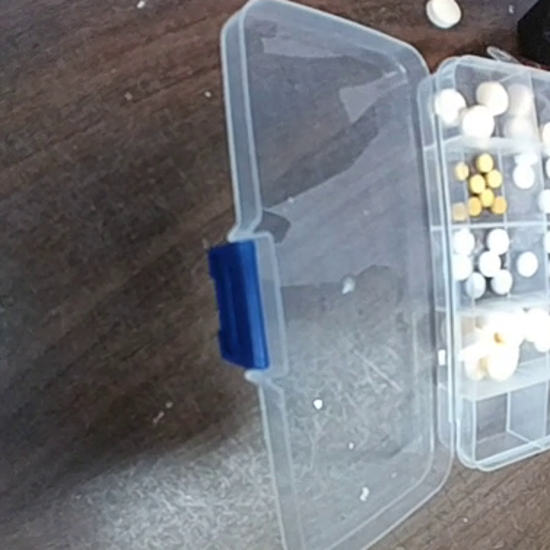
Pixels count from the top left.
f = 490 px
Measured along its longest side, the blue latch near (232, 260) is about 24 millimetres.
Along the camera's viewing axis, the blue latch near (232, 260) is 94 millimetres out.
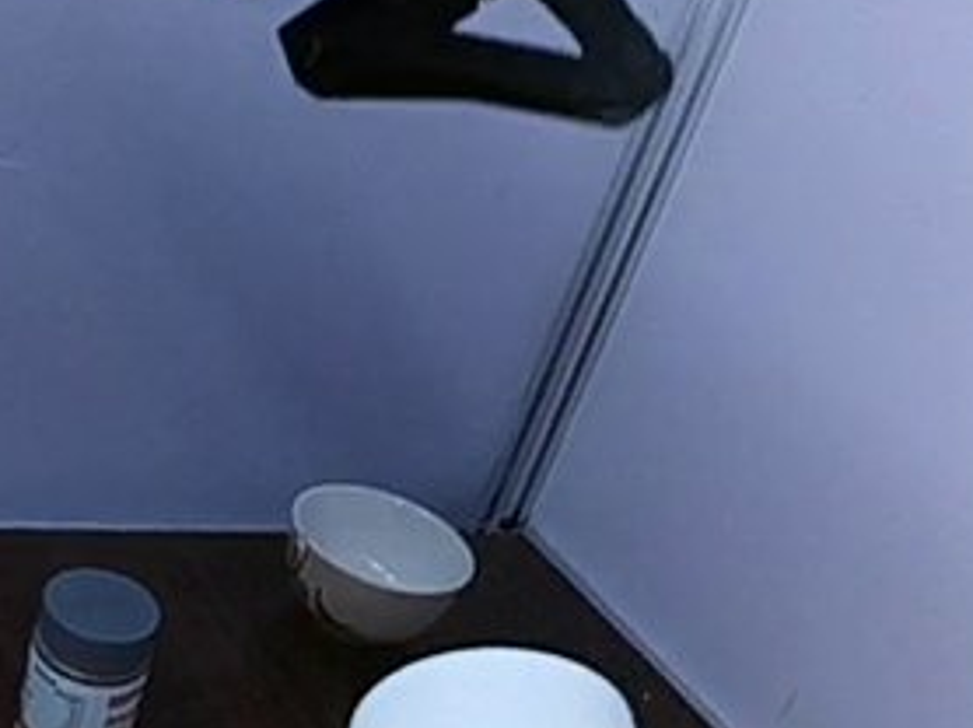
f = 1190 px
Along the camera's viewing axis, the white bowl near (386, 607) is 685 millimetres out.
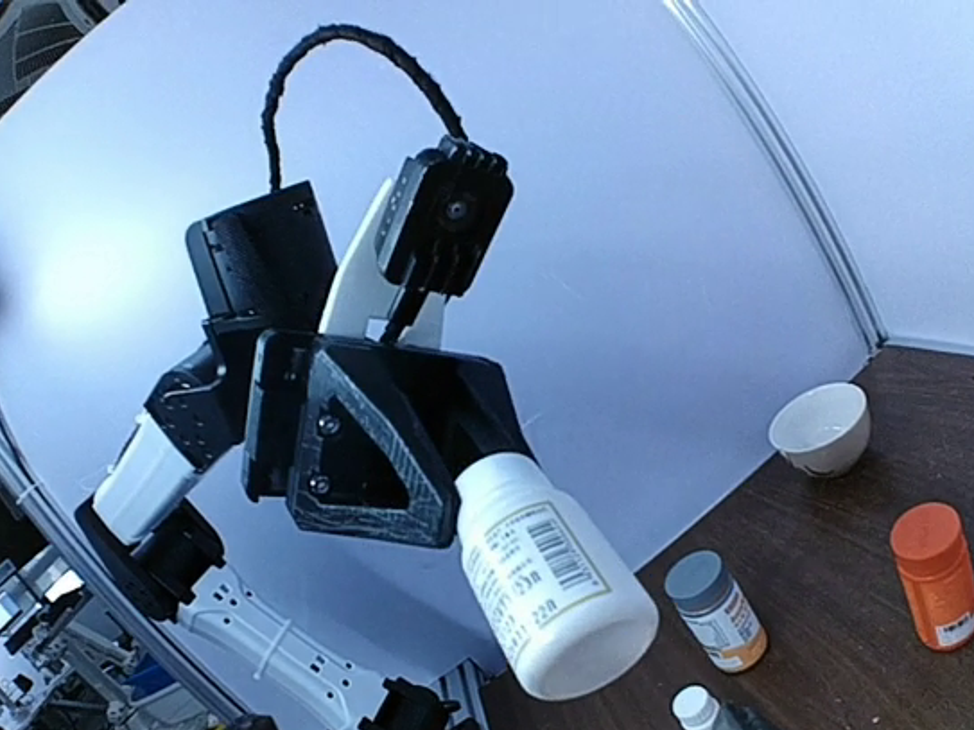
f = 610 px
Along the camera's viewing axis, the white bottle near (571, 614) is 114 millimetres out.
